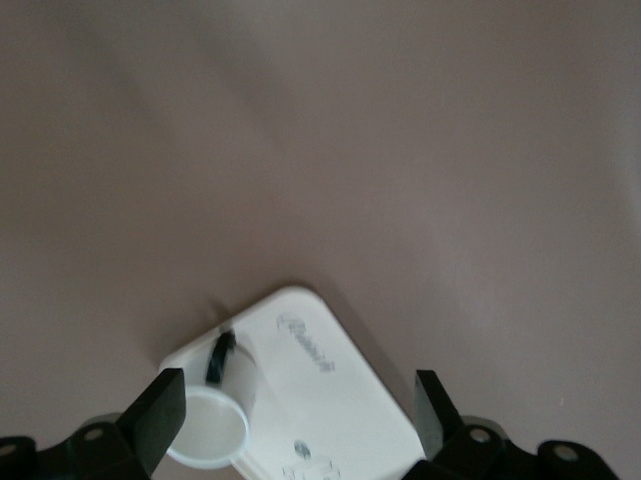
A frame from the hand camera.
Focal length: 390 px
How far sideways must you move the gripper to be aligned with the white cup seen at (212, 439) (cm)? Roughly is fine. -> Left by 11 centimetres
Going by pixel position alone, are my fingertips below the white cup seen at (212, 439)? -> No
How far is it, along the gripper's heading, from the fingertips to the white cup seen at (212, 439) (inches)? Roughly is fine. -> About 9 inches
